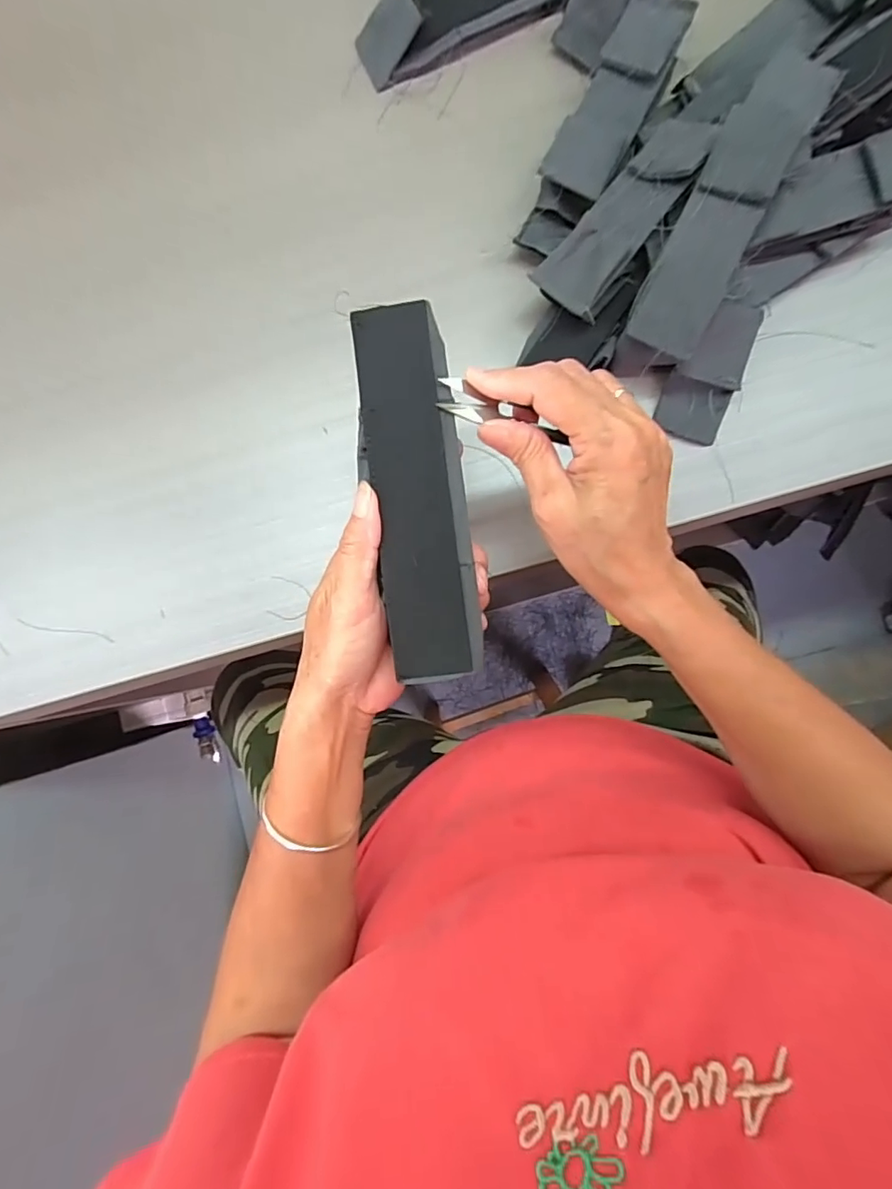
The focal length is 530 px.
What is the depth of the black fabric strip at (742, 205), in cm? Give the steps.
Endpoints: (807, 58), (650, 347)
Physical size ~ 20.6 cm
Apparent size = sqrt((807 - 650)**2 + (347 - 58)**2) = 329 px
Depth = focal length * physical size / apparent size = 530 * 20.6 / 329 = 33.2 cm
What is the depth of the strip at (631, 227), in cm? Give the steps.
Endpoints: (709, 123), (557, 304)
Physical size ~ 15.4 cm
Apparent size = sqrt((709 - 557)**2 + (304 - 123)**2) = 236 px
Depth = focal length * physical size / apparent size = 530 * 15.4 / 236 = 34.6 cm
